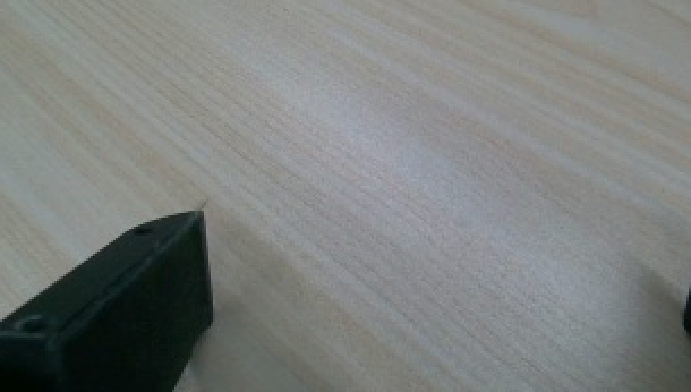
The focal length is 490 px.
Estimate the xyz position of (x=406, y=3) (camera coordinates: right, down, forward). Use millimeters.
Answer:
(17, -54, 135)

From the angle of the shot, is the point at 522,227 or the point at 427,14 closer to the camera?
the point at 522,227

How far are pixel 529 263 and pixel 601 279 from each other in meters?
0.015

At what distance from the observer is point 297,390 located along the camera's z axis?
0.093 meters

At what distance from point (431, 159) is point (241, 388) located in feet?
0.202

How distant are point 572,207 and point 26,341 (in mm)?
97

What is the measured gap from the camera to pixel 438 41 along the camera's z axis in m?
0.128

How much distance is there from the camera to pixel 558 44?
0.408ft

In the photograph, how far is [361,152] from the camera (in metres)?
0.115

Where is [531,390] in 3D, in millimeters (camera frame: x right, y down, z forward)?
(34, 36, 88)

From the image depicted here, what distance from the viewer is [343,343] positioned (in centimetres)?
9.6

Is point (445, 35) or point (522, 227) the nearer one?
point (522, 227)

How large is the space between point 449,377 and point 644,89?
8.6cm

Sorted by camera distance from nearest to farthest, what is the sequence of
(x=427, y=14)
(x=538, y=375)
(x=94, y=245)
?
(x=538, y=375) < (x=94, y=245) < (x=427, y=14)

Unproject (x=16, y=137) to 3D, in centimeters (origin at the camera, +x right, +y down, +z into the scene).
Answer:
(-7.8, -1.4, 12.6)

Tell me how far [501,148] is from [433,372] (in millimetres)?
53

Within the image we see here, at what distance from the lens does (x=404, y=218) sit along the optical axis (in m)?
0.106

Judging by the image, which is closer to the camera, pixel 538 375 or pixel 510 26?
pixel 538 375

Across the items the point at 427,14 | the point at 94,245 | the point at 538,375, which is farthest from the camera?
the point at 427,14

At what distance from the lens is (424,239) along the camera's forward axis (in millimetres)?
103

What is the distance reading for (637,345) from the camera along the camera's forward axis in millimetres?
89

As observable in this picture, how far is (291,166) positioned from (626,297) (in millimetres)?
77

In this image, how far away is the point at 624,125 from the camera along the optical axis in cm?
11.1
